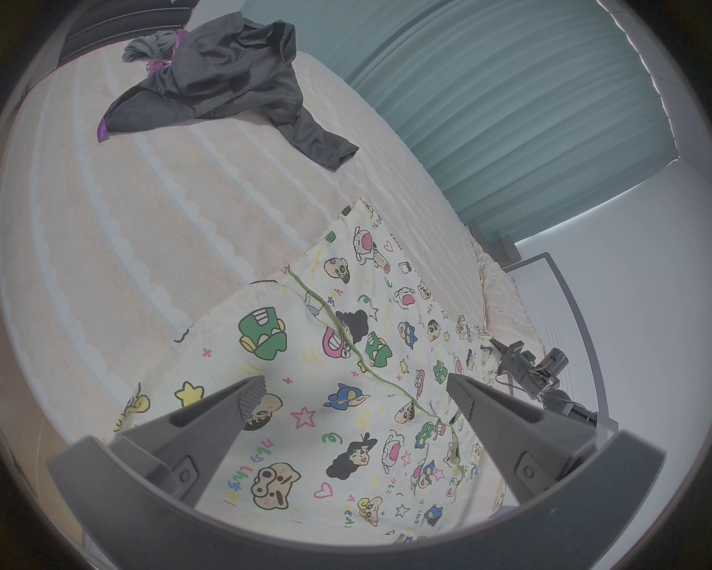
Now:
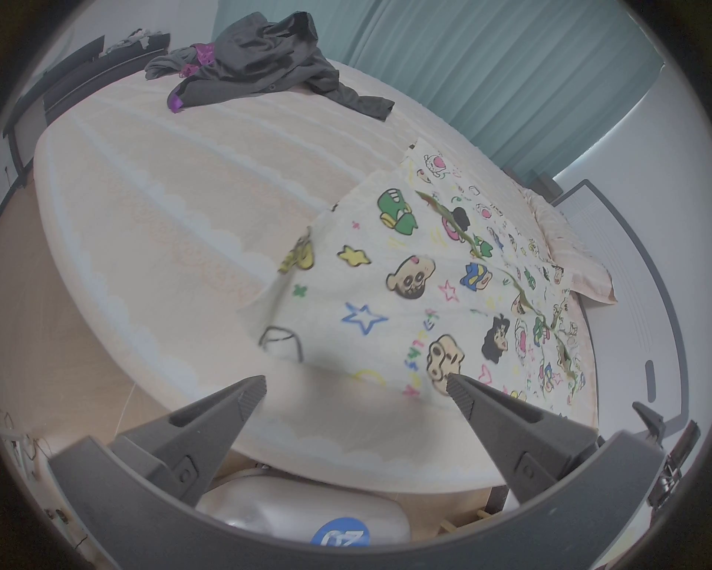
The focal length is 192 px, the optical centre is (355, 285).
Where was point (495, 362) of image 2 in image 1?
[343, 478]
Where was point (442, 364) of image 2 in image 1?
[270, 484]
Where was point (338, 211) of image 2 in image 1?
[186, 340]
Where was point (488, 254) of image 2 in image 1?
[383, 363]
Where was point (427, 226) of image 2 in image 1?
[299, 346]
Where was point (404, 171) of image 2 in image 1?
[307, 263]
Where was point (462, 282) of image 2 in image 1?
[327, 404]
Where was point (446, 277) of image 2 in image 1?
[305, 403]
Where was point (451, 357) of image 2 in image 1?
[282, 479]
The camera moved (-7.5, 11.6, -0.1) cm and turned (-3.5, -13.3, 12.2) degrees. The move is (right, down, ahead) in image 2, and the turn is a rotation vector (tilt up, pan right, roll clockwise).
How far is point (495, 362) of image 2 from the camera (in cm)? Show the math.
Match in image 1: (343, 478)
Lens distortion: too large to triangulate
Depth by eye ~ 16.0 cm
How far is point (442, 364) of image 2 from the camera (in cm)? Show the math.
Match in image 1: (270, 484)
Lens distortion: too large to triangulate
Depth by eye ~ 13.4 cm
